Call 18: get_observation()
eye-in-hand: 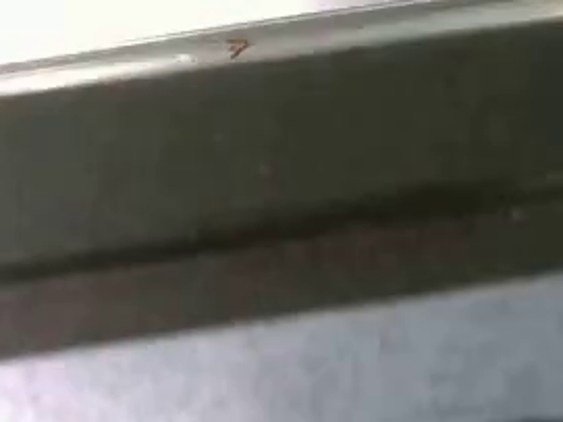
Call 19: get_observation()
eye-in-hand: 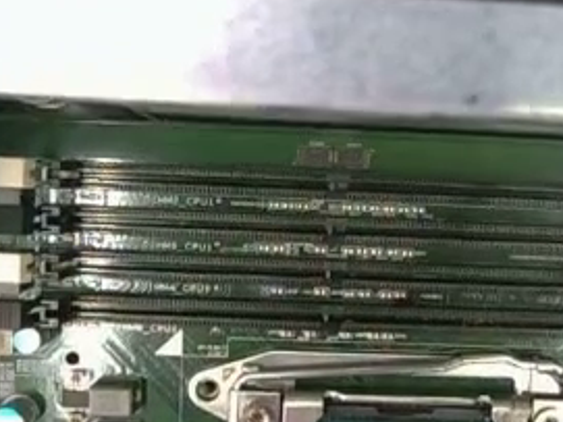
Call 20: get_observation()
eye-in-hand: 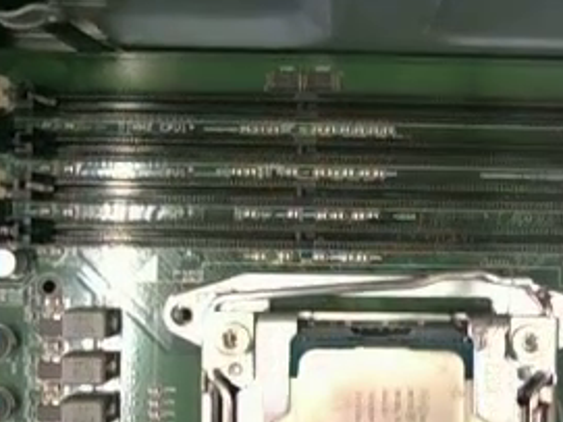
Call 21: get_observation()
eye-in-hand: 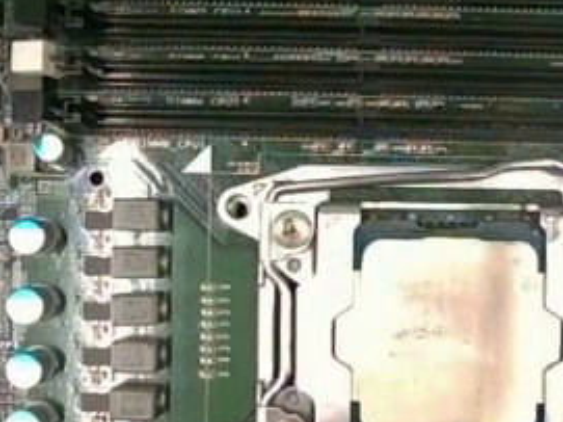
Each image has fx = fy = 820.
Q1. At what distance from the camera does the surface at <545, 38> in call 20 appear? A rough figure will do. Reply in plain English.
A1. Somewhere near 7in.

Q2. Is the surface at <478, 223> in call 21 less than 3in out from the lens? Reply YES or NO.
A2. NO

